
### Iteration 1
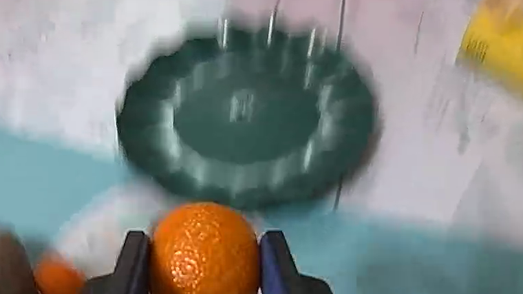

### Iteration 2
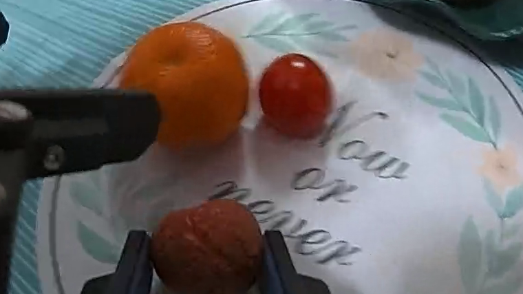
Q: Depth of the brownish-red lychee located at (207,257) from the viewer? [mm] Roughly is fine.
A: 106
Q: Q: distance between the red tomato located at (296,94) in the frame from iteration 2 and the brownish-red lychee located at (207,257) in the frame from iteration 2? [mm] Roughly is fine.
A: 61
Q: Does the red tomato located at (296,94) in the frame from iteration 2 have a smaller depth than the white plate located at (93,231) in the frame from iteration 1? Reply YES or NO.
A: YES
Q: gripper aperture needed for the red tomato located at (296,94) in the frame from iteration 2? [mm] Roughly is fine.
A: 25
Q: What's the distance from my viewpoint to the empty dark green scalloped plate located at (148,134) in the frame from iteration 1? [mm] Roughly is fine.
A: 390
